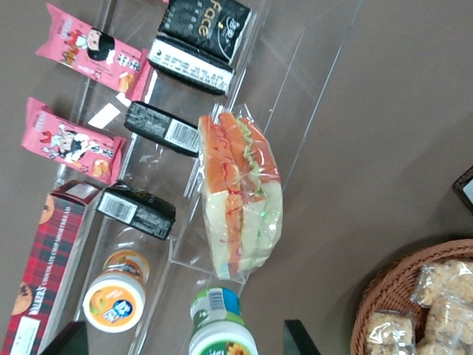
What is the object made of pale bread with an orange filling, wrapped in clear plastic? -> A packaged sandwich
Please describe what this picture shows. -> The picture shows an overhead view of assorted packaged snacks, a wrapped sandwich and plastic containers on and around a clear tray, with a wicker basket of wrapped items to the right.
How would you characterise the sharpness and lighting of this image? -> The lighting is fairly even and subdued, and the image is somewhat soft, although the main objects remain recognisable.
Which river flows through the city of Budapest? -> The Danube flows through Budapest.
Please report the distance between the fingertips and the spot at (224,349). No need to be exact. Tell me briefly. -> That's about 12 centimetres.
